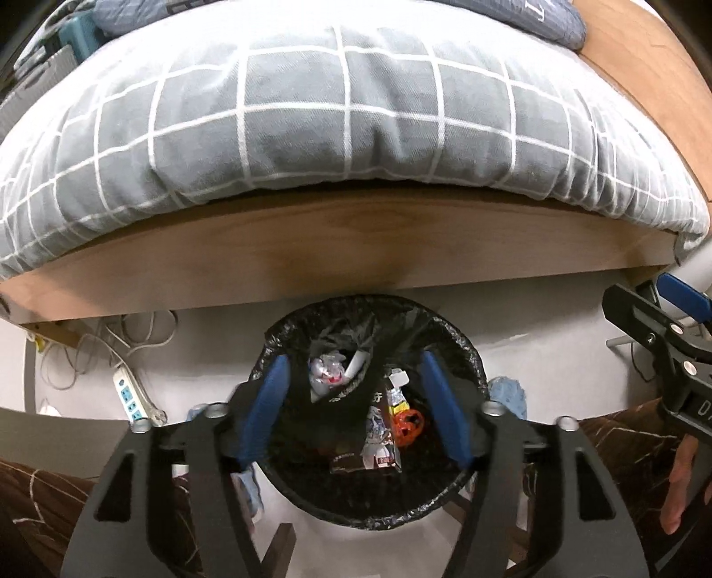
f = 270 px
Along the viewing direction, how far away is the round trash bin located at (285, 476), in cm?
25.0 cm
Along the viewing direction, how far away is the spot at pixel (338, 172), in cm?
12.8 cm
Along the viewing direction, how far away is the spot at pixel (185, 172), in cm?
10.4 cm
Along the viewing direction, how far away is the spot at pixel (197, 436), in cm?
6.0 cm
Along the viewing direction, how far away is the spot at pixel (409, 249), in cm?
24.3 cm
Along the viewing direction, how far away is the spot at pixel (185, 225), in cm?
16.2 cm
